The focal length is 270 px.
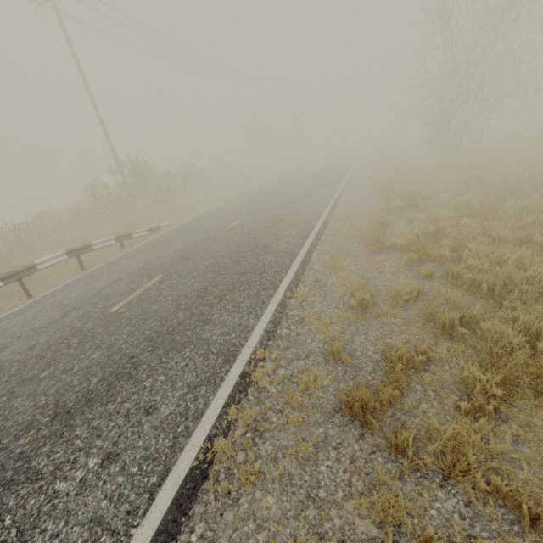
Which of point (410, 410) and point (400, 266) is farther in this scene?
point (400, 266)

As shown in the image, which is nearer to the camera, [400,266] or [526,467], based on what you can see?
[526,467]

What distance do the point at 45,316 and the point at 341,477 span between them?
7325 mm

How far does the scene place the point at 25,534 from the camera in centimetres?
256

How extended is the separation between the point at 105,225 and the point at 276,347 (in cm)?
1534

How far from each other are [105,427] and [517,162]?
18573 millimetres

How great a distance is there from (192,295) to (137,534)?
425 cm

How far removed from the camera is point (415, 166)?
17.6 meters

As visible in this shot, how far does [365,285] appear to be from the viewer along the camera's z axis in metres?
5.90

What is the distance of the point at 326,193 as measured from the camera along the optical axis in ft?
46.9

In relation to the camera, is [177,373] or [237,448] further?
[177,373]

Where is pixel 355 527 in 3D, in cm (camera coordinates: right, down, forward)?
(74, 226, 240)

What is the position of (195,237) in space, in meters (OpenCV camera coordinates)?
(-2.96, -1.34, 10.57)

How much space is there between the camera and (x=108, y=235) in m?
13.4

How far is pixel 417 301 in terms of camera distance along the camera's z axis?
5.15m

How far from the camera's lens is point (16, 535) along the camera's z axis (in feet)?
8.38

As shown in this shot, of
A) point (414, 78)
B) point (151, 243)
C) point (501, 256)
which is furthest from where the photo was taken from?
point (414, 78)

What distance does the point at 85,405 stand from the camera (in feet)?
12.6

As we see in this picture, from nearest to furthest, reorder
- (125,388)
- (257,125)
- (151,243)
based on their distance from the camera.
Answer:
(125,388) < (151,243) < (257,125)

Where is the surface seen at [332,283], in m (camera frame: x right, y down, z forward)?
(1.38, 0.28, 6.18)

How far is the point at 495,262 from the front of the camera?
5.60 metres

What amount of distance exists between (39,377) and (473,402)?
626cm

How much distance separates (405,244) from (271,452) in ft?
19.8
